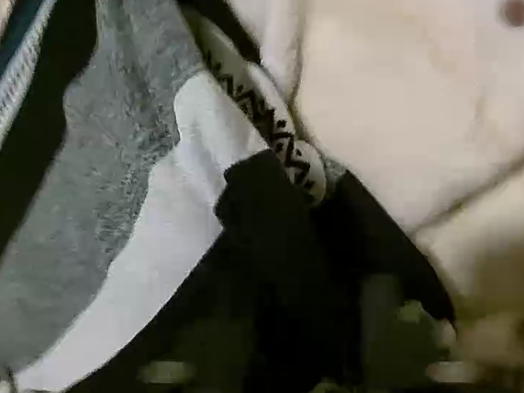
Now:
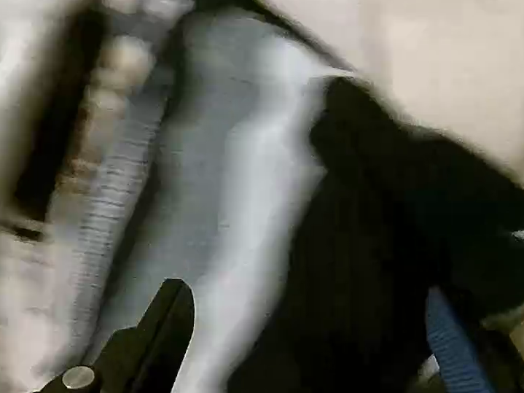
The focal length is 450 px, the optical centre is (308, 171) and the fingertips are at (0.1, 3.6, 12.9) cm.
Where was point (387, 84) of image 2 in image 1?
[292, 92]
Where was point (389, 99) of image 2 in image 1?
[292, 112]
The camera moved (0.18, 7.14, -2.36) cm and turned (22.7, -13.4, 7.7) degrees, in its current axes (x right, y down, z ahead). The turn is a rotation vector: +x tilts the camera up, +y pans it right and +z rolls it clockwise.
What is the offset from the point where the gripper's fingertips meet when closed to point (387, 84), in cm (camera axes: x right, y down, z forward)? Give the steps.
In image 1: (292, 92)
Lens distortion: small
Corrected for the turn = (292, 92) rotated by (-22.7, 13.4, -7.7) degrees = (401, 269)
Parallax in y = 269 - 84 = 185 px
Pixels from centre = 269 - 171 = 98 px
Depth = (focal length × move down - pixels from centre × move ahead) / parallax = (450 × 7.14 - 98 × (-2.36)) / 185 = (3213 - (-231.28)) / 185 = 3444.28 / 185 = 18.6 cm
Right of the camera = (x - centre x) × depth / focal length = (387 - 308) × 18.6 / 450 = 3.3 cm
Down from the camera = (y - centre y) × depth / focal length = (84 - 171) × 18.6 / 450 = -3.6 cm
From the fingertips = (right, down, depth) - fingertips = (3.3, -3.6, 18.6) - (0.1, 3.6, 12.9) = (3.2, -7.2, 5.7) cm
Between the fingers? no
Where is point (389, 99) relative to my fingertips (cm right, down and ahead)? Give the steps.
In image 1: (292, 112)
Lens distortion: small
Corrected for the turn = (292, 112) rotated by (-22.7, 13.4, -7.7) degrees = (405, 290)
Parallax in y = 290 - 99 = 191 px
Pixels from centre = 290 - 171 = 119 px
Depth = (focal length × move down - pixels from centre × move ahead) / parallax = (450 × 7.14 - 119 × (-2.36)) / 191 = (3213 - (-280.84)) / 191 = 3493.84 / 191 = 18.3 cm
Right of the camera = (x - centre x) × depth / focal length = (389 - 308) × 18.3 / 450 = 3.3 cm
Down from the camera = (y - centre y) × depth / focal length = (99 - 171) × 18.3 / 450 = -2.9 cm
From the fingertips = (right, down, depth) - fingertips = (3.3, -2.9, 18.3) - (0.1, 3.6, 12.9) = (3.2, -6.5, 5.4) cm
Between the fingers? no
